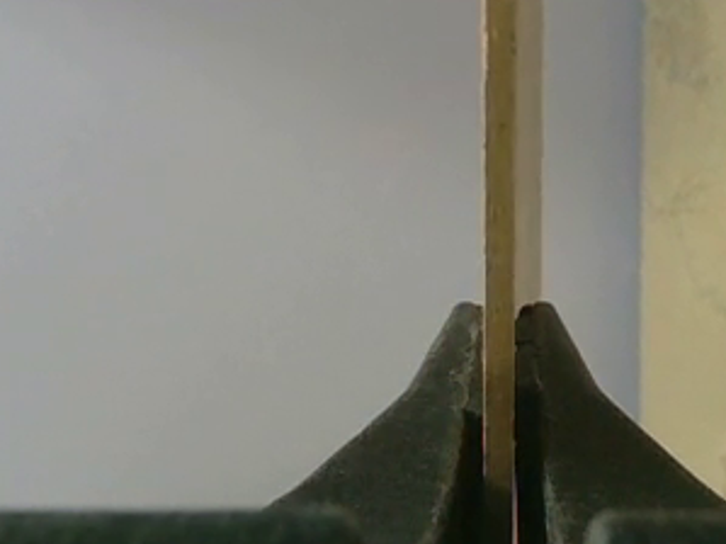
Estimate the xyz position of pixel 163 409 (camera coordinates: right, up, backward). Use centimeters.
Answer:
(-14.7, -10.3, -83.4)

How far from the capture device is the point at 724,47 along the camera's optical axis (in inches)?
25.69

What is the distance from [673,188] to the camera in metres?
0.744

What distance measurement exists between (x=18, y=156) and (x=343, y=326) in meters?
0.269

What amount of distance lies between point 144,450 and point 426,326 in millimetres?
232

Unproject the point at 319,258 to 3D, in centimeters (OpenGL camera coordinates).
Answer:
(-3.1, 1.1, -83.3)

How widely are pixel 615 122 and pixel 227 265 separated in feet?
1.075

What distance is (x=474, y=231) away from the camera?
0.842m

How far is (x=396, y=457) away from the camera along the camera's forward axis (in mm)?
90

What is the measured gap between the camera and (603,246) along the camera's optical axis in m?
0.846

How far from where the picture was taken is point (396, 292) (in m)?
0.840

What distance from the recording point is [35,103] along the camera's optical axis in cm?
80.3

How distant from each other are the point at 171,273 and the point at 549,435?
0.748 metres

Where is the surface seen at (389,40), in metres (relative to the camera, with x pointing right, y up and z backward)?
(0.022, 0.181, -0.821)

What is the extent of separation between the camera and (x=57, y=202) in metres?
0.812

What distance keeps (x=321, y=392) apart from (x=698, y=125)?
35.5cm

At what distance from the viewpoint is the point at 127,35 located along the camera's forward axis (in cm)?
80.4

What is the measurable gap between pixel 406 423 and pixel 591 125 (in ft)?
2.534
